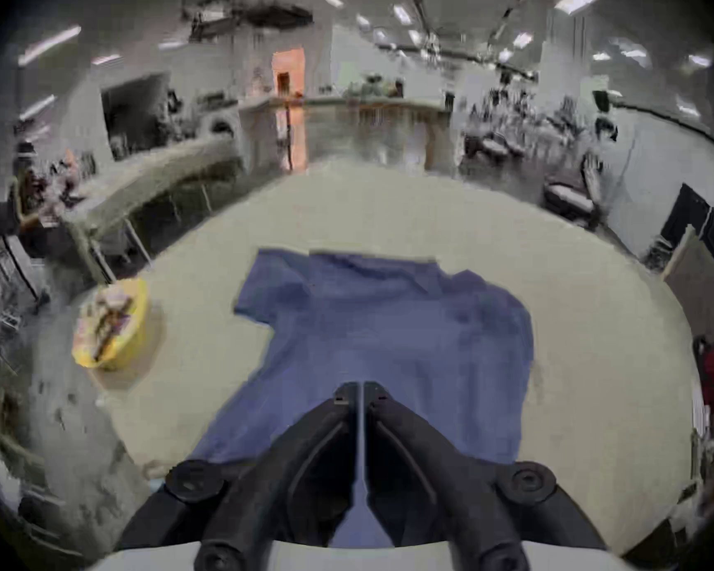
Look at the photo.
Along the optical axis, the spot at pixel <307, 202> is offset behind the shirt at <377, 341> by 318 mm.
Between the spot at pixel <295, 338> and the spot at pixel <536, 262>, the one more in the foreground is the spot at pixel <295, 338>.
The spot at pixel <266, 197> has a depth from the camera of 670 mm.
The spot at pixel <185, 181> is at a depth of 1047 mm.
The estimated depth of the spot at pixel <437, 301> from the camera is 373 mm.
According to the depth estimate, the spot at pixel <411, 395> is 240 mm from the camera.
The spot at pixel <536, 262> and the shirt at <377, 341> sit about 459 mm from each other.
